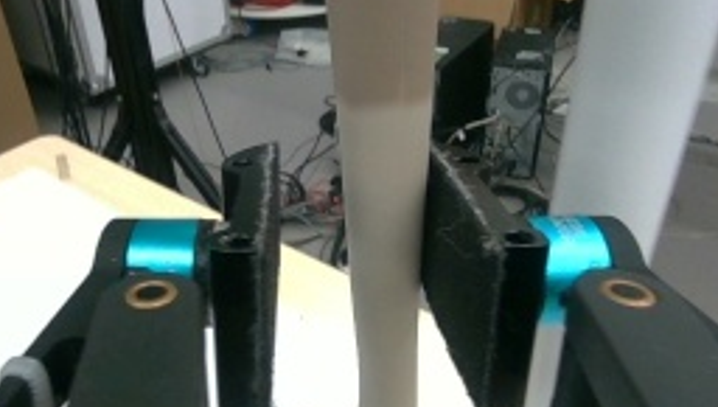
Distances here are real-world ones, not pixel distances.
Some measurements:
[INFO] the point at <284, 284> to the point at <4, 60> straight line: 69 in
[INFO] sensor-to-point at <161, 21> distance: 95 in
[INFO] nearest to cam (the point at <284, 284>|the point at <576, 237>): the point at <576, 237>
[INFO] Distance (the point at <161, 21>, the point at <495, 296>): 102 in
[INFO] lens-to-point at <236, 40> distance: 114 in
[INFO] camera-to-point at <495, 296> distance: 3 in
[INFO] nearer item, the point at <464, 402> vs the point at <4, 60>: the point at <464, 402>
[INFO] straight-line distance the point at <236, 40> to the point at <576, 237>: 118 in
